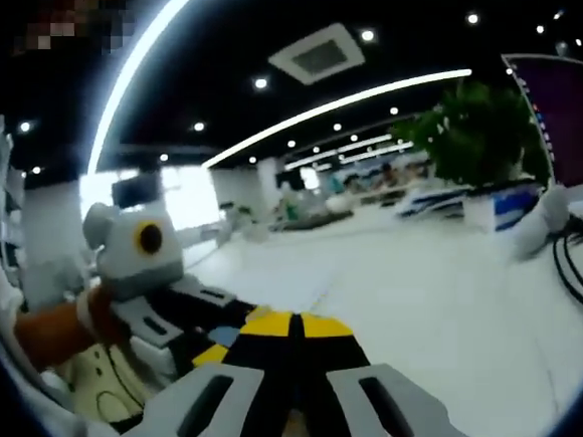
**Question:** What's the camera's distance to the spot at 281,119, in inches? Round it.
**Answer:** 170 in

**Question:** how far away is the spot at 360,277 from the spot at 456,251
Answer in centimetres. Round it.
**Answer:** 13 cm

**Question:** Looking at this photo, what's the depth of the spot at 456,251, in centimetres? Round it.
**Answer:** 21 cm

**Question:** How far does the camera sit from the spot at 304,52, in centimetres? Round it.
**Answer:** 208 cm

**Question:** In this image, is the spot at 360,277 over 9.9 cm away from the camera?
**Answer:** yep

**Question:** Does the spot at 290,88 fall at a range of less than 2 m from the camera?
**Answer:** nope

